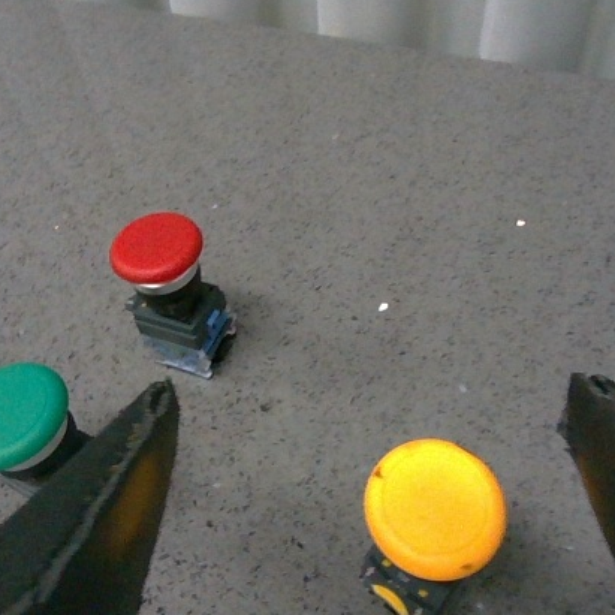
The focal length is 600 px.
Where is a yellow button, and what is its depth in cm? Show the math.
Pixel: (433, 508)
Opposite edges: (387, 558), (483, 461)
Apparent size = √((483 − 387)² + (558 − 461)²) = 136 px
Real size ≈ 3.9 cm
Depth = focal length × real size ÷ apparent size = 600 × 3.9 ÷ 136 = 17.2 cm
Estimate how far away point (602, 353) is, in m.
0.281
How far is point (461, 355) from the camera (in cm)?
28.7
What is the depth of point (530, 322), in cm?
29.7
